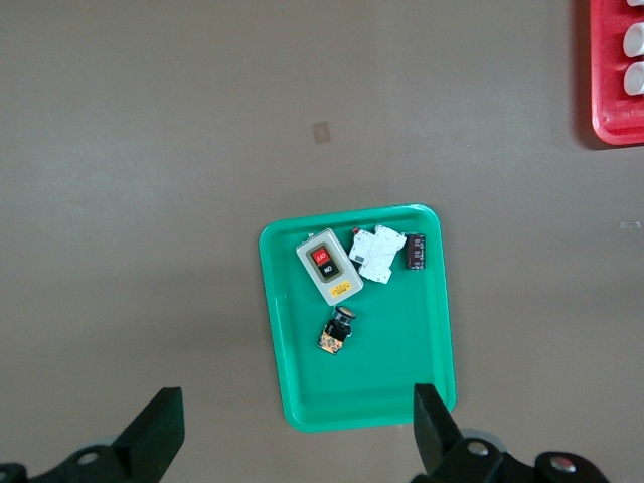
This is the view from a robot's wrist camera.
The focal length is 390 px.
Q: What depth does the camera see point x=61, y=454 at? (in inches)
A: Approx. 25.9in.
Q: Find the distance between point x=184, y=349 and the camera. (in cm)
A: Approx. 62.4cm.
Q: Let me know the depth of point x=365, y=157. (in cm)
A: Approx. 57.3cm.
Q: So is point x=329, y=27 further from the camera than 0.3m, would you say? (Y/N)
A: Y.
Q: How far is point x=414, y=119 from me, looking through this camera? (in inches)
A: Approx. 22.2in.
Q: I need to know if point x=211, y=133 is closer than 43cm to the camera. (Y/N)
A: N.
